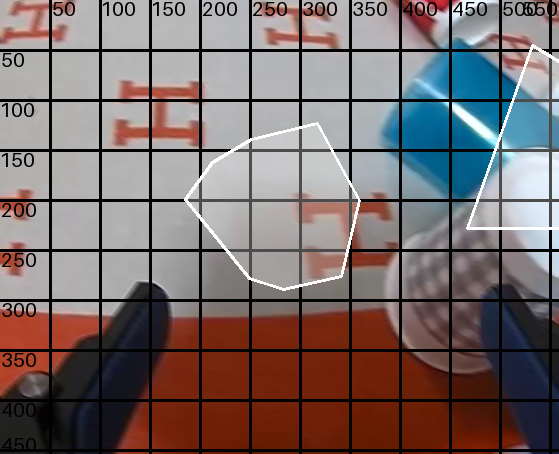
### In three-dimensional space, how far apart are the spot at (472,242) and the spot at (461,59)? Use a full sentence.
The distance from the spot at (472,242) to the spot at (461,59) is 97 mm.

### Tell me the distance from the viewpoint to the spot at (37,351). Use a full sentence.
Relative to the camera, the spot at (37,351) sits at a depth of 170 mm.

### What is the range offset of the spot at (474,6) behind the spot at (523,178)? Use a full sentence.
The difference in camera distance, the spot at (474,6) minus the spot at (523,178), is 104 mm.

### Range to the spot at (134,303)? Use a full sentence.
In camera coordinates, the spot at (134,303) has a depth of 105 mm.

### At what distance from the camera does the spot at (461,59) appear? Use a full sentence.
The spot at (461,59) appears at a camera distance of 194 mm.

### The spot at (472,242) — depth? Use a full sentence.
The camera's distance to the spot at (472,242) comes out to 147 mm.

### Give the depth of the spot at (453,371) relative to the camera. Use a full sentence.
The camera is separated from the spot at (453,371) by 189 mm.

